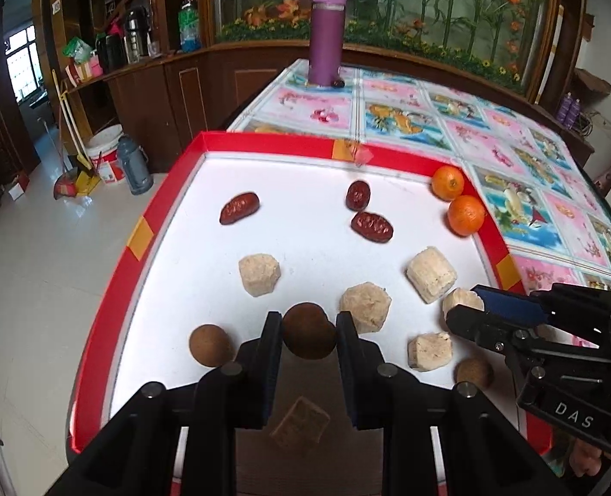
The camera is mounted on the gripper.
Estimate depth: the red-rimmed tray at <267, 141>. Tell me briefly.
0.223 metres, roughly.
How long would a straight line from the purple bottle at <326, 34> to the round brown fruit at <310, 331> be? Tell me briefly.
Around 0.475 metres, point to point.
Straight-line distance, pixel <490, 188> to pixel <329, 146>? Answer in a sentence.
I get 0.202 metres.
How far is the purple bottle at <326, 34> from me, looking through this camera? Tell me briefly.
Close to 0.350 metres.
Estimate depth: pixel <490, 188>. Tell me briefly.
Maybe 0.254 metres.
